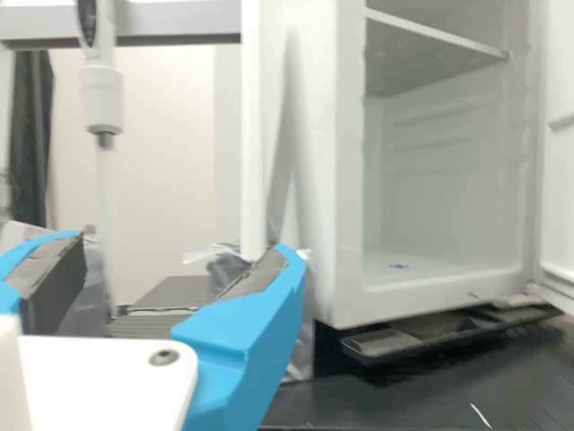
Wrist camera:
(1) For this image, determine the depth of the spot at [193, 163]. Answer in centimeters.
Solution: 122.8 centimeters.
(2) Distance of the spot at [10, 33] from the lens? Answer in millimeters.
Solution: 359 millimeters.
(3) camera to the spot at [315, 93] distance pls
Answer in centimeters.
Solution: 38.6 centimeters.
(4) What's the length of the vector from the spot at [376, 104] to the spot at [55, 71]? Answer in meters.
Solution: 1.082 meters.
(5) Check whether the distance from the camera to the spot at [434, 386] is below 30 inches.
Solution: Yes.
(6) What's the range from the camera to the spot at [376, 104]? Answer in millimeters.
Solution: 685 millimeters.
